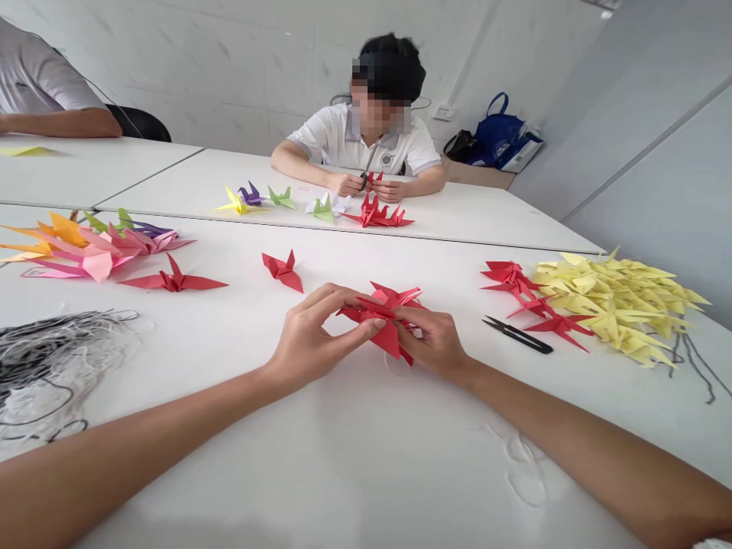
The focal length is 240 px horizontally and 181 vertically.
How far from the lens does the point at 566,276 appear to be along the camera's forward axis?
1.587 ft

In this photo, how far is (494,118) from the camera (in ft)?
5.000

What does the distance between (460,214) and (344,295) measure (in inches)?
27.45

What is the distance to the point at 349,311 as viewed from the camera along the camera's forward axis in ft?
0.784

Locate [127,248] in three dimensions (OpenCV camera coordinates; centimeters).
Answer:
(-34.6, -4.9, 34.0)

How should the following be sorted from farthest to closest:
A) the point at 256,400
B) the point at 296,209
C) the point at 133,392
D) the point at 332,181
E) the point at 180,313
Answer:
the point at 332,181, the point at 296,209, the point at 180,313, the point at 133,392, the point at 256,400

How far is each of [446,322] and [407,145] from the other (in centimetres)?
92.9

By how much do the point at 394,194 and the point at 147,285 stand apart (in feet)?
2.027

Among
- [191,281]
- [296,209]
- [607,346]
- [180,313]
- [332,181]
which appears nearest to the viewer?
[180,313]

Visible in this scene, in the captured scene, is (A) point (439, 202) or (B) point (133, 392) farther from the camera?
(A) point (439, 202)

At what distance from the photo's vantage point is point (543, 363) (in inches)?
13.68

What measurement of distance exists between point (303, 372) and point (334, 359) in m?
0.030

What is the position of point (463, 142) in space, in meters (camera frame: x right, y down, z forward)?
(0.648, -1.174, 1.634)

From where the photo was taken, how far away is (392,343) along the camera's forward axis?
238 millimetres

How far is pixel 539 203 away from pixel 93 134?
7.022ft

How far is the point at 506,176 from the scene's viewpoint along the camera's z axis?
1.781m

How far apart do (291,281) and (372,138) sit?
1.013 metres

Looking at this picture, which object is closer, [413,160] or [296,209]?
[296,209]

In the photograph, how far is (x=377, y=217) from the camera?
1.879 ft

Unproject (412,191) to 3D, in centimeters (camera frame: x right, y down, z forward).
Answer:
(15.0, -35.6, 78.8)

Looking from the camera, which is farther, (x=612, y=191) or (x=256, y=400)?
(x=612, y=191)

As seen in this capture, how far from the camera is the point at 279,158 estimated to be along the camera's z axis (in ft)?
2.469

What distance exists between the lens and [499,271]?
48.9cm
